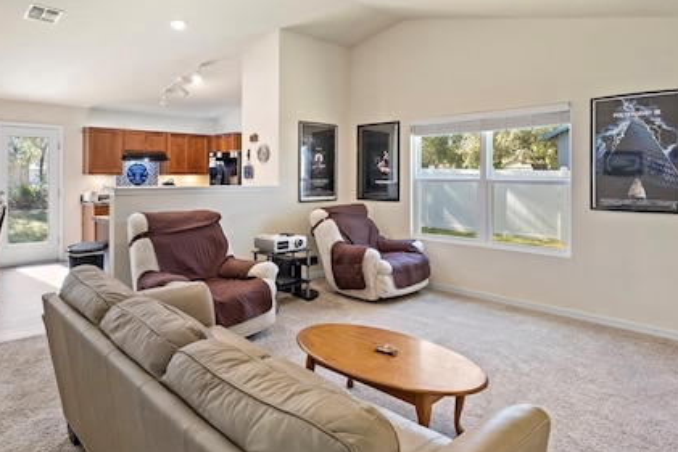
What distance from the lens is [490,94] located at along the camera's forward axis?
500cm

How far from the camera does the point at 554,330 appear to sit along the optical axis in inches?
163

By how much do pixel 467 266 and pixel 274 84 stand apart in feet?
9.70

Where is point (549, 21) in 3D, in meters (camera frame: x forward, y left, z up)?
(4.55, -1.93, 1.90)

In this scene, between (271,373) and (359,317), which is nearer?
(271,373)

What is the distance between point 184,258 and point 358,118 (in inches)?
127

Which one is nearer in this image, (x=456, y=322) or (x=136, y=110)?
(x=456, y=322)

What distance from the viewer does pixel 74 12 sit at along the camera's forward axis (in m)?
4.06

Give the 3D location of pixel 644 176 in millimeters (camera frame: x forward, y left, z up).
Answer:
(4122, -2491, 414)

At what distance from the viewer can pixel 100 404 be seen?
157 centimetres

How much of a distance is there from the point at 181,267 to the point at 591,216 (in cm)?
364

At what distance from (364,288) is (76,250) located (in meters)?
2.97

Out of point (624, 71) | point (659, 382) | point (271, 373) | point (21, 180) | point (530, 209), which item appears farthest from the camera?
point (21, 180)

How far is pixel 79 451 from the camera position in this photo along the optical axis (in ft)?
6.99

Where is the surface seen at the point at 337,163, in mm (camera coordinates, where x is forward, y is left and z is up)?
(6153, 44, 818)

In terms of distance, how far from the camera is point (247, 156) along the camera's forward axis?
19.0 ft

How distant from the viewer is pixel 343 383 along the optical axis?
9.63ft

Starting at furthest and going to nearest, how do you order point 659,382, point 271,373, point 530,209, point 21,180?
point 21,180 → point 530,209 → point 659,382 → point 271,373

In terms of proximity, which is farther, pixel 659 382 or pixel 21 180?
pixel 21 180

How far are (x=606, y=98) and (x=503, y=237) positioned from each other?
160cm

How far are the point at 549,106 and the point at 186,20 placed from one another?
11.8ft

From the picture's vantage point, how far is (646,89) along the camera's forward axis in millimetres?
4074

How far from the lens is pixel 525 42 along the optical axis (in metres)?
4.73
